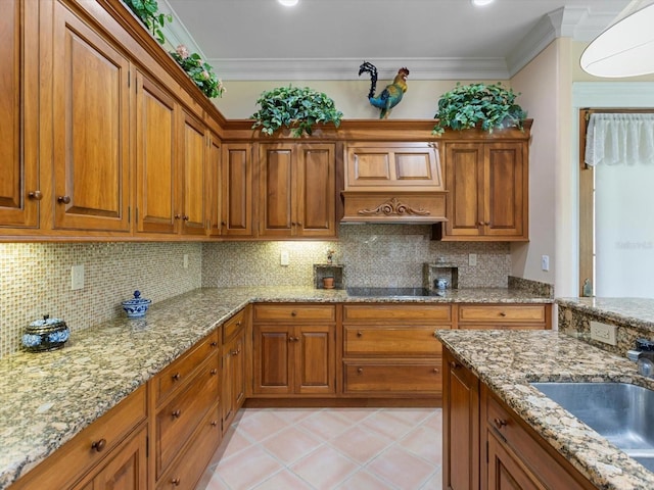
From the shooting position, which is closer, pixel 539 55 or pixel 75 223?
pixel 75 223

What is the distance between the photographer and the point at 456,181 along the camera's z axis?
2.84m

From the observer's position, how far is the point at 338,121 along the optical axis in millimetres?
2713

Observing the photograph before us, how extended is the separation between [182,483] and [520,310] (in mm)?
2603

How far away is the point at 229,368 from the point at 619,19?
2.60 meters

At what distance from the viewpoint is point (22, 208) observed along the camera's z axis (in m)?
0.95

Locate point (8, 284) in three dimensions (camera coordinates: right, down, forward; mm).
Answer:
(-1308, 162, 1271)

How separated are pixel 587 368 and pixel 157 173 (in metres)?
2.17

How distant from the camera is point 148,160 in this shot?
5.42 feet

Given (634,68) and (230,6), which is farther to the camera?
(230,6)

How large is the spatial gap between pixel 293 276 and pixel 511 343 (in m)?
2.12

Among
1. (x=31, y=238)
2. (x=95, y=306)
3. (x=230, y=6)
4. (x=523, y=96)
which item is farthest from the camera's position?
(x=523, y=96)

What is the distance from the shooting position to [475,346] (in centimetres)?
133

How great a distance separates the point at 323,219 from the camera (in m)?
2.84

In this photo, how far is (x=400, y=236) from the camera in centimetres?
314

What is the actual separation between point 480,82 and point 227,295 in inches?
127

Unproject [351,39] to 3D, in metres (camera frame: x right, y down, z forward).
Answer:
(0.21, -1.83, 2.75)

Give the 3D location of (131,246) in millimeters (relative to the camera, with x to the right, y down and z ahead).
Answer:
(-1303, 10, 2059)

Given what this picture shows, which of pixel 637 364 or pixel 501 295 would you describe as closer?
pixel 637 364

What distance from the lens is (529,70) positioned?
9.21 ft

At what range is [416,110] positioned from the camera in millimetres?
3215

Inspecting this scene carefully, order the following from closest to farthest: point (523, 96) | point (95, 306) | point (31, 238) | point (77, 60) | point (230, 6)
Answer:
point (31, 238) < point (77, 60) < point (95, 306) < point (230, 6) < point (523, 96)

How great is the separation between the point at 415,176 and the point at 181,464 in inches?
101
